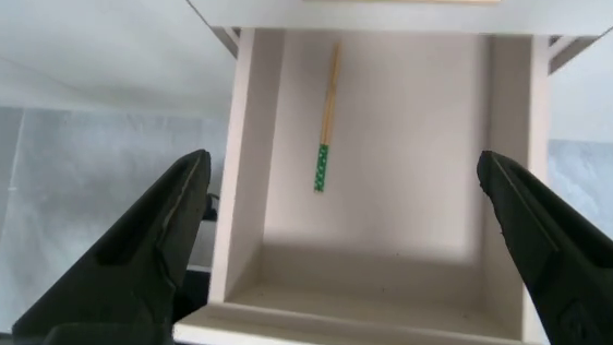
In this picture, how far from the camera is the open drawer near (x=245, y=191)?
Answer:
0.449 m
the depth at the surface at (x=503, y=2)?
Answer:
0.315 m
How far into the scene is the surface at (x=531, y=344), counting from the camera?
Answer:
0.349 m
